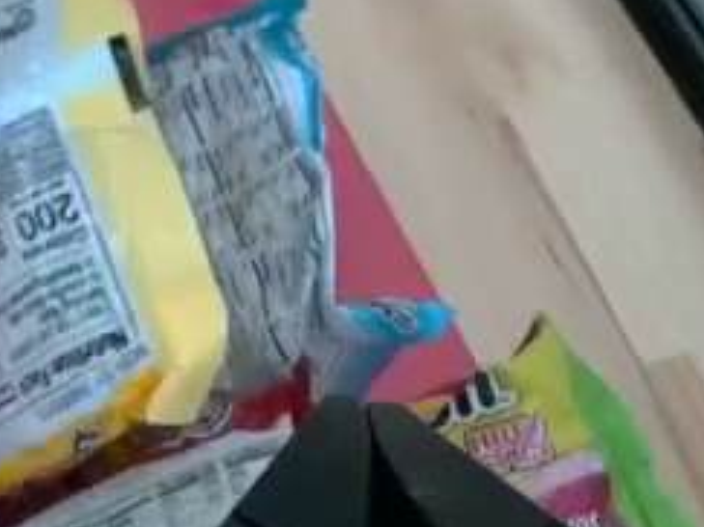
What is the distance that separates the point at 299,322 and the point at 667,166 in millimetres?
246

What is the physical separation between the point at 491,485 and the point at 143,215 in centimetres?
10.8

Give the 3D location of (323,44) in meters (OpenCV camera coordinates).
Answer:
(-0.012, -0.087, 0.378)

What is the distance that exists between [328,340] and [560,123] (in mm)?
213

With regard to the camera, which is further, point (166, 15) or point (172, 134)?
point (166, 15)

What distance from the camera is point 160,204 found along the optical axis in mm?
175

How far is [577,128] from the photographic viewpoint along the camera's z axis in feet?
1.32

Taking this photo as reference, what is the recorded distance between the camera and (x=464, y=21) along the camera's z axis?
413 millimetres

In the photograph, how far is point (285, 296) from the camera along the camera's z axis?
22.2cm

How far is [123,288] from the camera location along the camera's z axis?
0.17 metres

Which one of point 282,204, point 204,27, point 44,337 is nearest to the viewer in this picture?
point 44,337

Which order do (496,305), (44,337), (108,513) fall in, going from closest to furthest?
(44,337) < (108,513) < (496,305)

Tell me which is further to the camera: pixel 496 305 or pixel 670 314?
pixel 670 314

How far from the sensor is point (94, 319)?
170 mm

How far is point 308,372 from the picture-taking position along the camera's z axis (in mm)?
217

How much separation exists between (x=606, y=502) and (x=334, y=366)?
2.72 inches

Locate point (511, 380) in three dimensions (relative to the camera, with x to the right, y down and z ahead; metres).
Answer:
(0.035, 0.026, 0.214)

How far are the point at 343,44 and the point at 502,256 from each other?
0.11 m

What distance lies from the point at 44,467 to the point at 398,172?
0.21 meters

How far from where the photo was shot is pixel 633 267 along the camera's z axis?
37.6 centimetres

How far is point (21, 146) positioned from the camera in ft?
0.57

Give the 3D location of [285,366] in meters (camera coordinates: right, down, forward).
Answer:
(-0.016, 0.024, 0.216)
